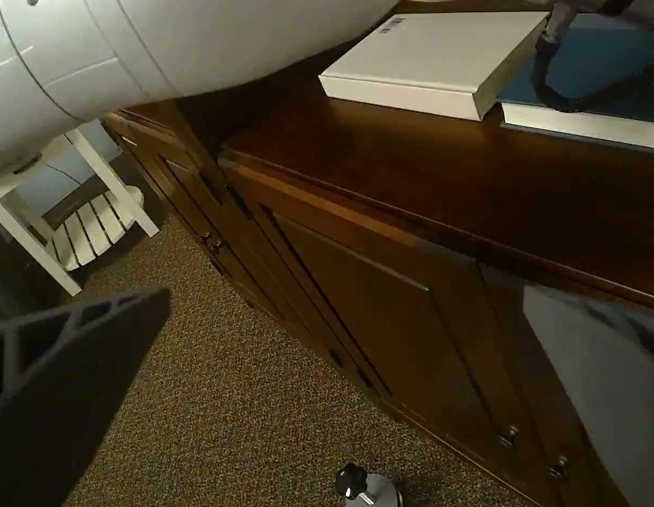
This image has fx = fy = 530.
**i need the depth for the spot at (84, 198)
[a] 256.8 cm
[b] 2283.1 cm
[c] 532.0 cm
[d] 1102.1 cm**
[a] 256.8 cm

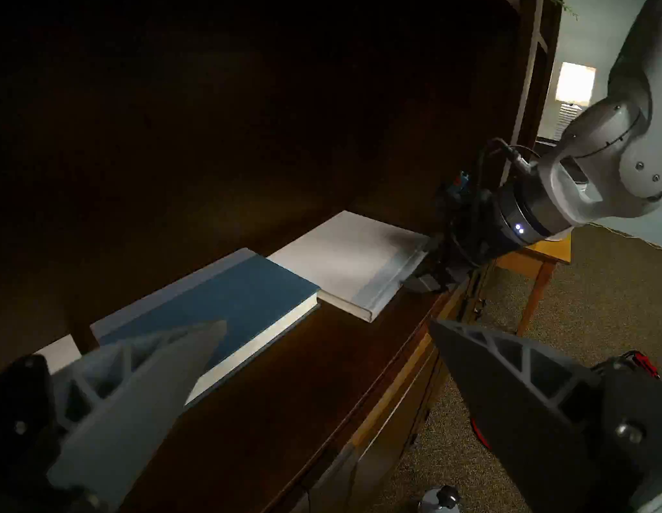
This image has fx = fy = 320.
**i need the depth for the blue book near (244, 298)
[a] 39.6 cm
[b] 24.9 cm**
[a] 39.6 cm

